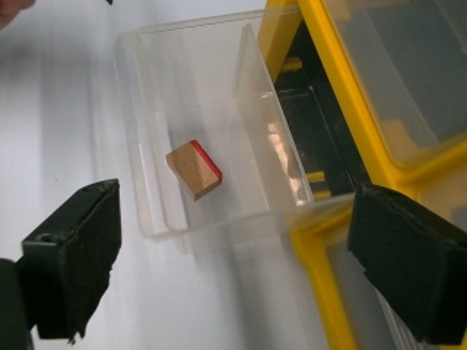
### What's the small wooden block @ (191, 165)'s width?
1.0 in

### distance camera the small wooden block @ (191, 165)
8.6 in

